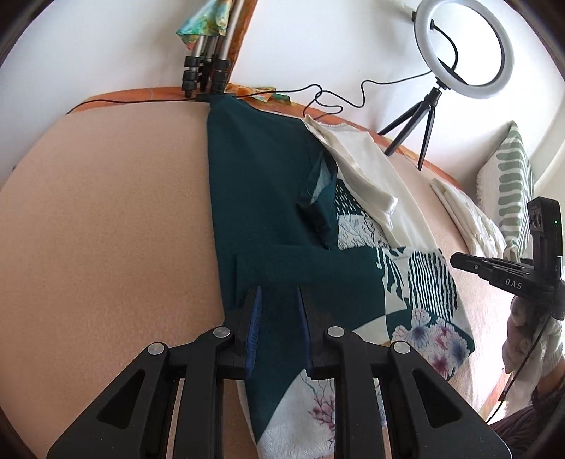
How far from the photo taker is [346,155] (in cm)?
26.4

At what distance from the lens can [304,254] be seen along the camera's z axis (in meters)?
0.153

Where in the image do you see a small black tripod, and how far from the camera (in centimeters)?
(432, 99), 30.2 centimeters

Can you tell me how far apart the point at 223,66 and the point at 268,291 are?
0.350 m

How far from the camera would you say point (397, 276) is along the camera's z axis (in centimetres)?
17.5

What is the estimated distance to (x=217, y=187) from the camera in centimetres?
17.7

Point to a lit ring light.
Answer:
[464, 48]

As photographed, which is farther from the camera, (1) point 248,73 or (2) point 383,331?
(1) point 248,73

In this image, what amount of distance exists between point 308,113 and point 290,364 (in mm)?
413

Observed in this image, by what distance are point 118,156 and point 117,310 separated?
0.547 feet

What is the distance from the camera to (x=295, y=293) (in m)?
0.136

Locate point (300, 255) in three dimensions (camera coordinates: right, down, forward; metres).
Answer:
(0.015, 0.015, 0.152)

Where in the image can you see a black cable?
[335, 106]

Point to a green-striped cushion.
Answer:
(511, 184)

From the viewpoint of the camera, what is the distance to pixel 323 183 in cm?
20.4

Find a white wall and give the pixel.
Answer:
[317,42]

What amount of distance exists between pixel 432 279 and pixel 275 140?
0.807ft

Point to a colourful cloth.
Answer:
(201, 25)

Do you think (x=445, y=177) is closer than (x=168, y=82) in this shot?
No

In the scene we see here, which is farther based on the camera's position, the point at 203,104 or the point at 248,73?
the point at 248,73

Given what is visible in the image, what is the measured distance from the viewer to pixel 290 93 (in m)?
0.382

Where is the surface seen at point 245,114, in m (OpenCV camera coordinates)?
(-0.045, -0.161, 0.259)

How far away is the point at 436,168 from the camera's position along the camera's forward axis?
0.560m
